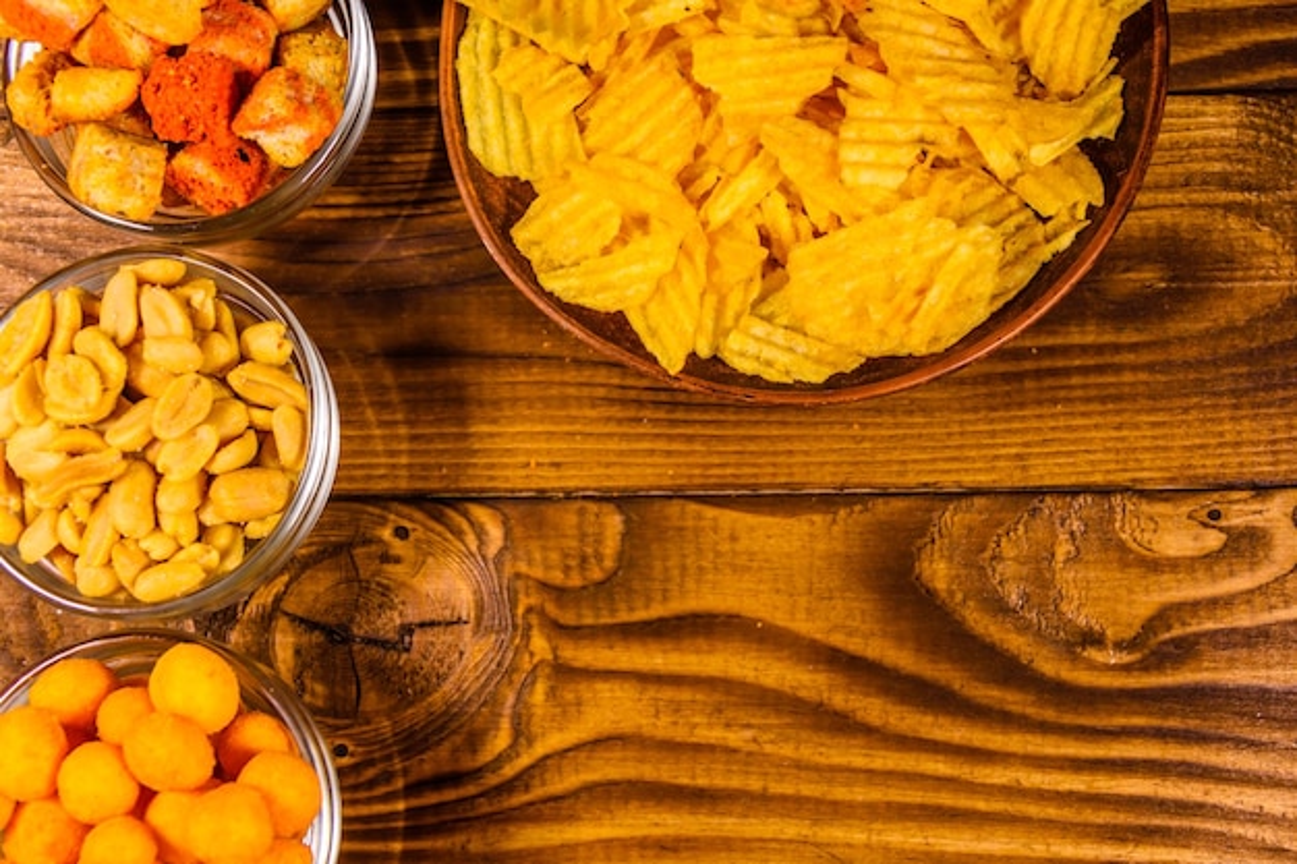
Length of the roasted peanut at (x=77, y=477) (longest side)? Answer in cm.
2
What's the depth to the roasted peanut at (x=77, y=477)? Answer in cm.
45
